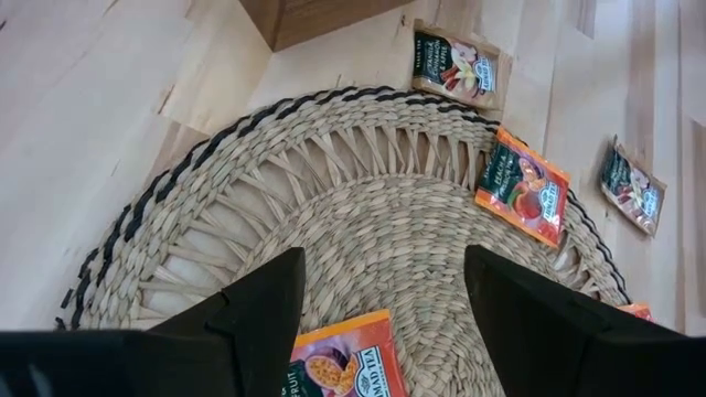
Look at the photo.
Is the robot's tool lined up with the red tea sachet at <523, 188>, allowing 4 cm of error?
No.
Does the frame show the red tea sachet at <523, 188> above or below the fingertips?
In the frame, the red tea sachet at <523, 188> is above the fingertips.
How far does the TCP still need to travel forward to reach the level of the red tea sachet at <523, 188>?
Close to 146 mm.
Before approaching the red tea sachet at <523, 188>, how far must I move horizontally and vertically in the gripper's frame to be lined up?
Go 109 mm to the right and 22 mm down.
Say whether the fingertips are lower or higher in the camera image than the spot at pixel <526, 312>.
The fingertips are higher in the camera image.
